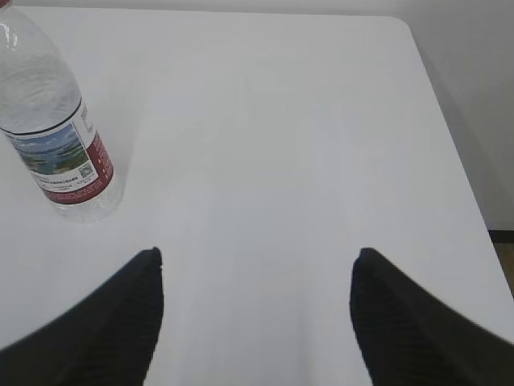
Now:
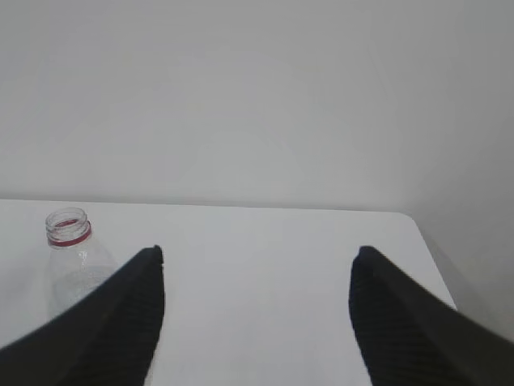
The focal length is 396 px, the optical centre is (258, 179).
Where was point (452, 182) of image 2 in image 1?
out of view
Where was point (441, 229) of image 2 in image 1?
[434, 41]
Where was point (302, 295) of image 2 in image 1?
[279, 108]
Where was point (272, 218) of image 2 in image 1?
[247, 26]
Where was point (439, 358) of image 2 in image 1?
on the gripper
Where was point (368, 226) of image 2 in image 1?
[356, 35]
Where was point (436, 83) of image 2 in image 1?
out of view
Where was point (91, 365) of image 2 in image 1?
on the gripper
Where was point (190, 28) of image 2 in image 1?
out of view
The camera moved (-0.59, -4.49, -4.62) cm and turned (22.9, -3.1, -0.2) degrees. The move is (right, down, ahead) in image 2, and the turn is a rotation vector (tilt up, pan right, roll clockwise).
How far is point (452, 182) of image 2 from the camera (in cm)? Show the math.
In image 1: out of view, so can't triangulate
Estimated depth ≈ 64.4 cm
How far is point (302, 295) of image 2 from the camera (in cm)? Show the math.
In image 1: (279, 108)
Lens distortion: small
With the camera's turn undone = (279, 108) rotated by (-22.9, 3.1, 0.2) degrees = (301, 269)
Shift in y = 269 - 295 = -26 px
Pixels from centre = 269 - 179 = 90 px
Depth = (focal length × move down - pixels from centre × move ahead) / shift = (396 × (-4.49) - 90 × (-4.62)) / (-26) = (-1778.04 - (-415.8)) / (-26) = -1362.24 / (-26) = 52.4 cm
